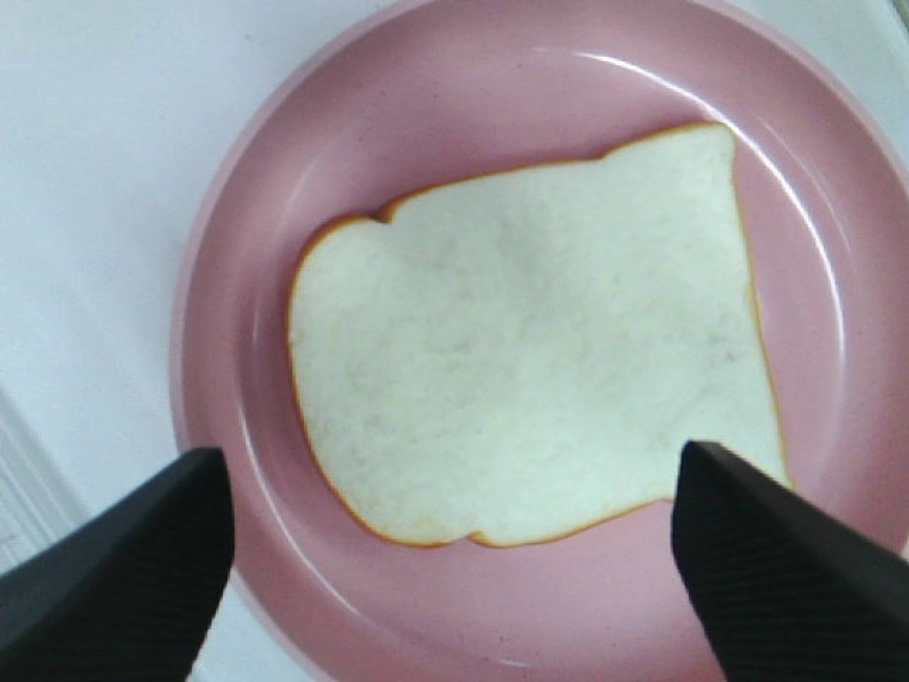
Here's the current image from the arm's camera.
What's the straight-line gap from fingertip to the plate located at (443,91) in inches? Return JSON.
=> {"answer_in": 4.9}
